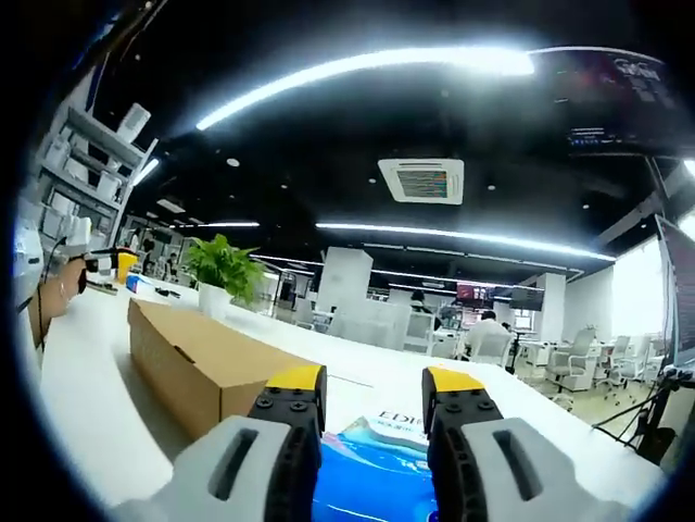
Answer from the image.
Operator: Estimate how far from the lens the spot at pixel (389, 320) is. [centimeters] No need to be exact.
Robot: ~126 centimeters
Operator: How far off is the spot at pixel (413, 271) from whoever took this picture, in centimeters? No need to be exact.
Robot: ~525 centimeters
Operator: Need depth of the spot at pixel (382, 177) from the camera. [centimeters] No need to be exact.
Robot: ~281 centimeters
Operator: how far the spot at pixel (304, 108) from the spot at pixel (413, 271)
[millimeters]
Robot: ~4184 millimeters
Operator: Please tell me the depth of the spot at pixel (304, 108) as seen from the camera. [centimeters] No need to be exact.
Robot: ~184 centimeters
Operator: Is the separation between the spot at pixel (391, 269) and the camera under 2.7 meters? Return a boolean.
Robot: False
